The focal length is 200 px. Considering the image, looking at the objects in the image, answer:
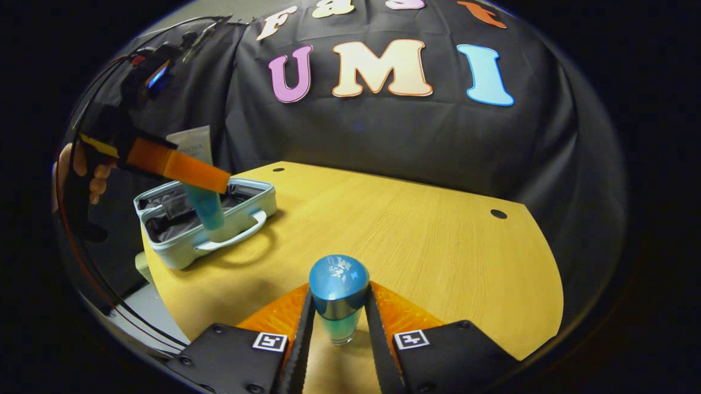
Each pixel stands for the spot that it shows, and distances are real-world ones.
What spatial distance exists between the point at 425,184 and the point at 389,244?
422 millimetres

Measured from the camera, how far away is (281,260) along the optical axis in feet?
1.072

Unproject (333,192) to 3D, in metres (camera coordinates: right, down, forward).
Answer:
(-0.053, -0.015, 0.613)

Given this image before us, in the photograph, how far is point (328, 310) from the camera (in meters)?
0.106

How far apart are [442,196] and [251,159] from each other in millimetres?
1028

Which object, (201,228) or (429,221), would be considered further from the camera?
(429,221)

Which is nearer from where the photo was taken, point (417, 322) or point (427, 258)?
point (417, 322)

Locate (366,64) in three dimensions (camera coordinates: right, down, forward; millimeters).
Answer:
(72, -587, 582)

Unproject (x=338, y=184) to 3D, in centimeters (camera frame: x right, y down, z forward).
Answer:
(-4.2, -5.1, 68.1)

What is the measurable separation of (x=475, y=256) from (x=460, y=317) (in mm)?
170

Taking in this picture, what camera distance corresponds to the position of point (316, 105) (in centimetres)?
73.7

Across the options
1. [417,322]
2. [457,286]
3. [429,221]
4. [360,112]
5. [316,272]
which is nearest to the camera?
[417,322]

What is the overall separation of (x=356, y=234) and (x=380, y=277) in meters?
0.139

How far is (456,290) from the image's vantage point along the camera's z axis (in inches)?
9.85

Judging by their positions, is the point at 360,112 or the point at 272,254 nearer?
the point at 272,254

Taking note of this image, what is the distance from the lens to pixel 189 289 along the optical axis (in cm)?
21.1

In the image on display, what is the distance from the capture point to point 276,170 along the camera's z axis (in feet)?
2.720

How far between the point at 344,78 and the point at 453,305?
2.801 feet

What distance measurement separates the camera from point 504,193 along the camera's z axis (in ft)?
1.897

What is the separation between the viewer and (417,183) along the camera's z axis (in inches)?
27.73

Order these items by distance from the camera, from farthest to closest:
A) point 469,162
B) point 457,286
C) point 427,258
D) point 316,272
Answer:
1. point 469,162
2. point 427,258
3. point 457,286
4. point 316,272

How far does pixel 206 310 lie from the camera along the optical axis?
18.4cm

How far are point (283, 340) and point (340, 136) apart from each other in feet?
2.596
